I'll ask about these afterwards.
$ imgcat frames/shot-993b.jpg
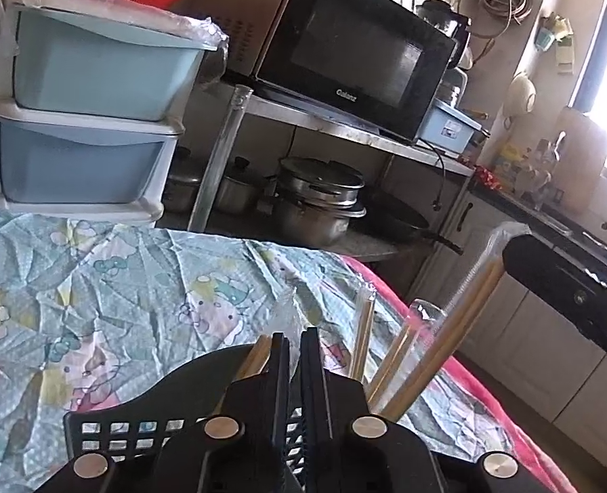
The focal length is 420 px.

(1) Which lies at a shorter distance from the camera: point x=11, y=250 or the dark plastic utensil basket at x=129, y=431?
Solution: the dark plastic utensil basket at x=129, y=431
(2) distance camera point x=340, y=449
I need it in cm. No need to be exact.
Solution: 7 cm
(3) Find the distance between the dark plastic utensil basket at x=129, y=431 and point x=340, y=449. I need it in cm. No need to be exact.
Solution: 14 cm
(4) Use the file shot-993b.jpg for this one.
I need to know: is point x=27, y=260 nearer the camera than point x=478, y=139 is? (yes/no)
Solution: yes
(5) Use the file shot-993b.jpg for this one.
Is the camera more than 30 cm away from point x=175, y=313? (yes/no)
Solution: yes
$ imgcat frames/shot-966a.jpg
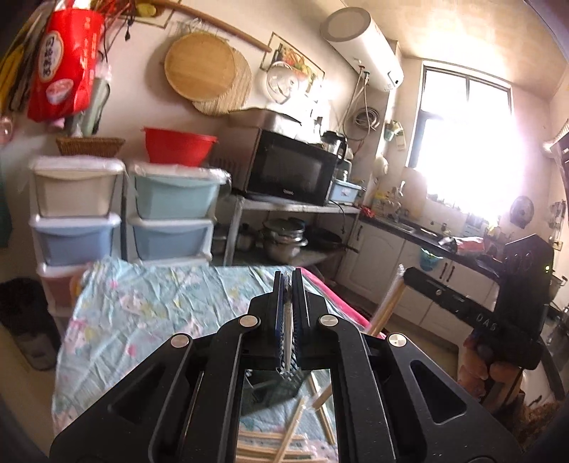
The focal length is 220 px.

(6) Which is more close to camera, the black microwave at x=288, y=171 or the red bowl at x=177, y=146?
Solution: the red bowl
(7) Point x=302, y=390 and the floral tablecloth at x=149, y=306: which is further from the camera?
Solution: the floral tablecloth at x=149, y=306
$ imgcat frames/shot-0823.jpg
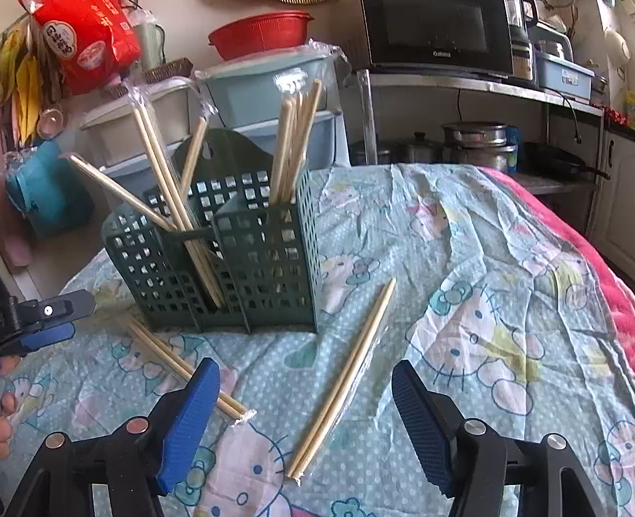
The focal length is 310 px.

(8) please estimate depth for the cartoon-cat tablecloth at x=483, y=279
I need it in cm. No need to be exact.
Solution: 25 cm
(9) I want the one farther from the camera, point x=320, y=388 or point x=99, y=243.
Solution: point x=99, y=243
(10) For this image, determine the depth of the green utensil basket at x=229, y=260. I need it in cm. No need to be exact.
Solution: 22 cm
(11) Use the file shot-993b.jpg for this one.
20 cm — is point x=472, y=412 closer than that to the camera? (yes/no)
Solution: no
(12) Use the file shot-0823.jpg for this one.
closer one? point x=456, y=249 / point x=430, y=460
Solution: point x=430, y=460
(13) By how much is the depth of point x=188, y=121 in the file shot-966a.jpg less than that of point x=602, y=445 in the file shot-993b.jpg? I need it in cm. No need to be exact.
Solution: 35 cm
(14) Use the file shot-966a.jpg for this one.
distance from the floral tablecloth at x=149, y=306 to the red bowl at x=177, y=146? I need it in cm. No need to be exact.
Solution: 48 cm
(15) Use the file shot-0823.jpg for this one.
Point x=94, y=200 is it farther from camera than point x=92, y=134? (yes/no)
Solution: yes
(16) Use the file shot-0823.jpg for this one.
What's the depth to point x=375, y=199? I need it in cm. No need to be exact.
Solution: 46 cm
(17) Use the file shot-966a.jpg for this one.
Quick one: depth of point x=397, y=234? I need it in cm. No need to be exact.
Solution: 149 cm
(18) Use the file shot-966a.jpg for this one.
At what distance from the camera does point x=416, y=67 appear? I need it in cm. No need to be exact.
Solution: 162 cm
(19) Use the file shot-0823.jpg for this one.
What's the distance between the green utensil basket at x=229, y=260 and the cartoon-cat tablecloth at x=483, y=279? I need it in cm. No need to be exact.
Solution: 21 cm
